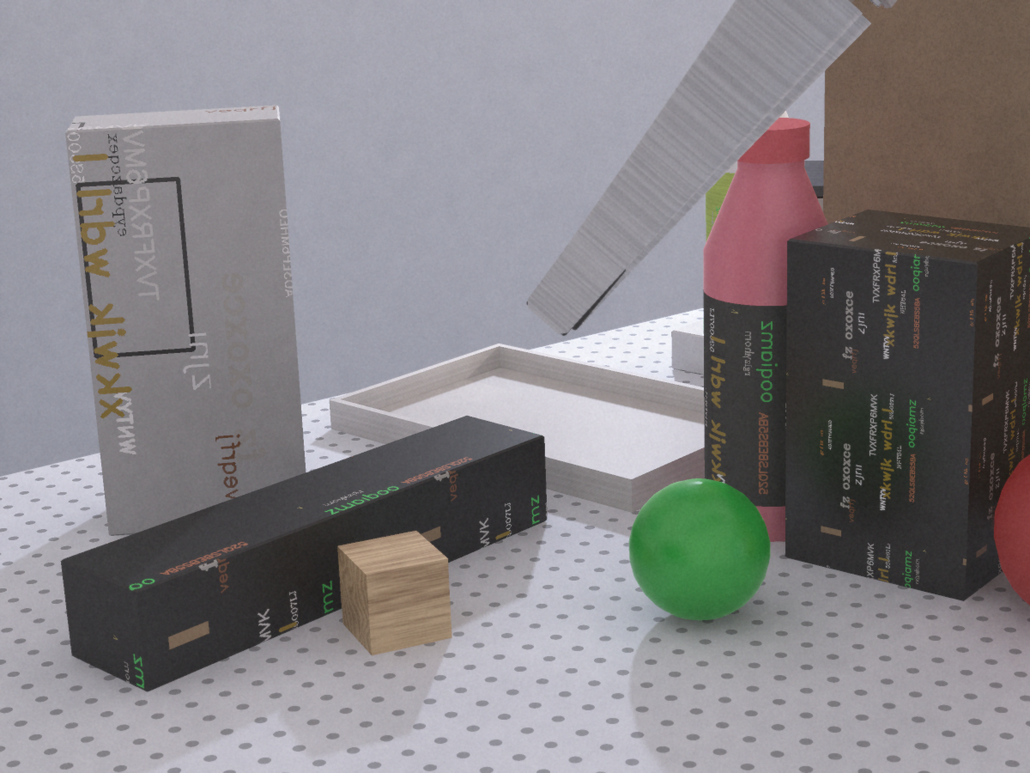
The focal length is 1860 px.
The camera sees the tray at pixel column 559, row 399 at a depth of 92 cm.
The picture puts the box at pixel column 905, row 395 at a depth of 68 cm.
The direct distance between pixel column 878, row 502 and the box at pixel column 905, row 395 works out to 4 cm.
